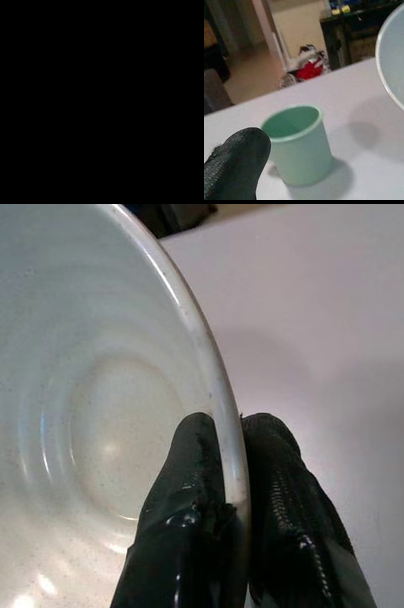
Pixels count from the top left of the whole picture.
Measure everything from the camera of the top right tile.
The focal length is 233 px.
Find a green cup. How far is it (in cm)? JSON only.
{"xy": [297, 143], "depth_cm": 25.9}
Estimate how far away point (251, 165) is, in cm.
8.0
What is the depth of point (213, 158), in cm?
7.2
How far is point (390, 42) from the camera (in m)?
0.254
